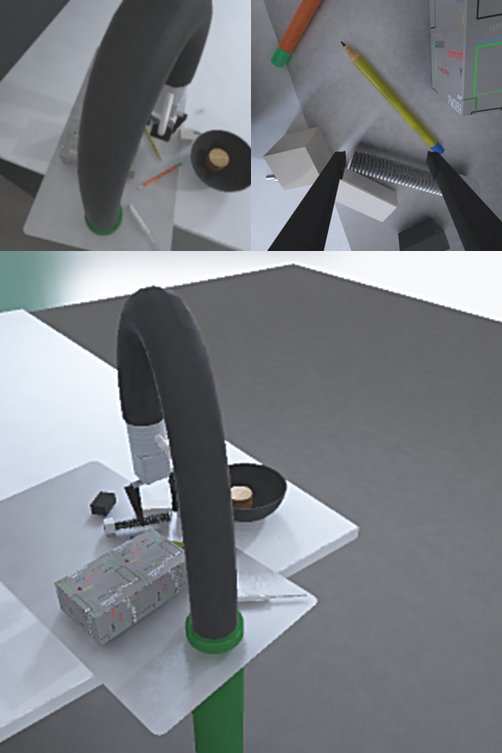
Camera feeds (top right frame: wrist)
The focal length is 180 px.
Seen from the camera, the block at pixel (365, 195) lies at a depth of 0.178 m.
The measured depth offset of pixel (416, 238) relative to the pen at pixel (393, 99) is 0.062 m.
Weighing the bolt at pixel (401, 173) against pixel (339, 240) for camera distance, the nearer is the bolt at pixel (401, 173).
